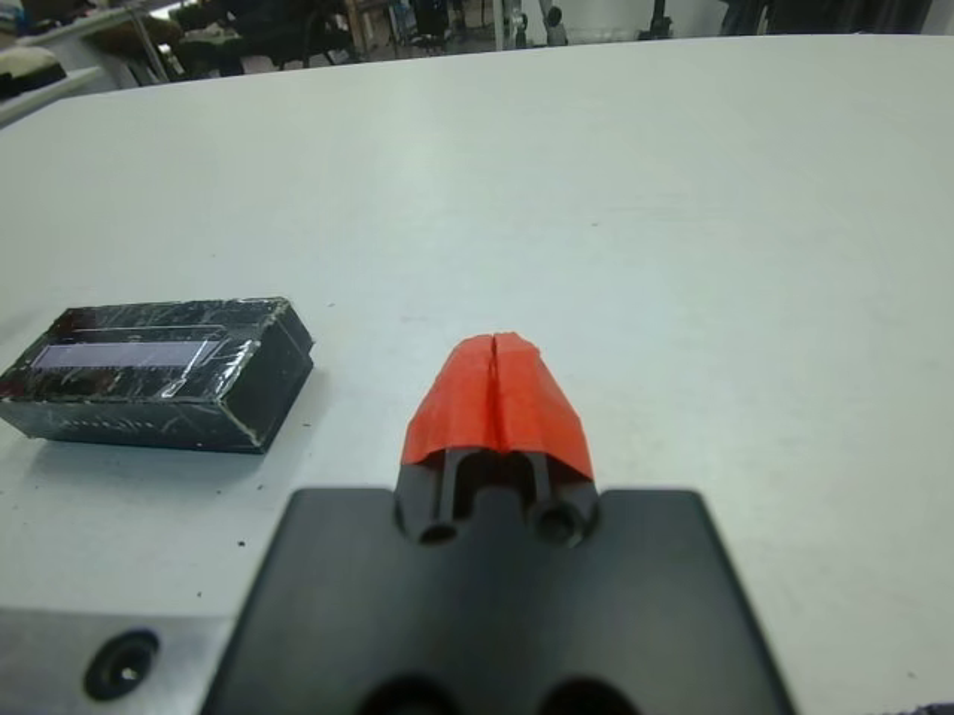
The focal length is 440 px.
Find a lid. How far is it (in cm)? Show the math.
Pixel: (142, 335)
Edges: (156, 303), (156, 447)
Span in the image = 447 - 303 = 144 px
Physical span ≈ 5.8 cm
Distance = focal length × physical span / span in the image = 440 × 5.8 / 144 = 17.7 cm
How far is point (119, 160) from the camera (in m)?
0.413
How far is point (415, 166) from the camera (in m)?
0.325
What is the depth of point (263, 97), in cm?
51.0
